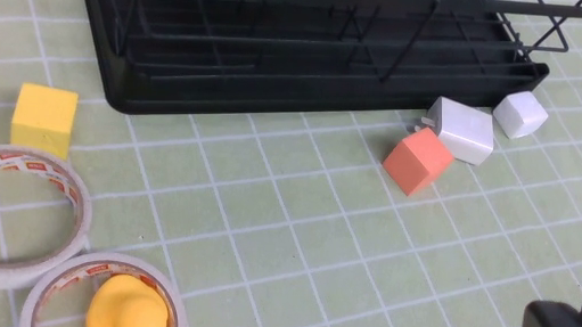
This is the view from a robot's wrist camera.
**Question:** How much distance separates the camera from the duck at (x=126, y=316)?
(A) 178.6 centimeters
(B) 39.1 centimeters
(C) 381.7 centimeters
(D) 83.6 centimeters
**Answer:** B

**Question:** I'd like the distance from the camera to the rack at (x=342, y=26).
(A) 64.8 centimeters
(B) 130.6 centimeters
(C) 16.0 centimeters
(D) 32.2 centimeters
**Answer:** A

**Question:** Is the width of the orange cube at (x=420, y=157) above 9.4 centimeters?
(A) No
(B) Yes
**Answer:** A

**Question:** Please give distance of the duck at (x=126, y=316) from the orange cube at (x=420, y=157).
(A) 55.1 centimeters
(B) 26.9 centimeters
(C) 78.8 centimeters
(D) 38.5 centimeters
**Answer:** B

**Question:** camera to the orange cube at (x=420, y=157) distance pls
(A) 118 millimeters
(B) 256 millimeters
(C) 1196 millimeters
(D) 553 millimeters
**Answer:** D

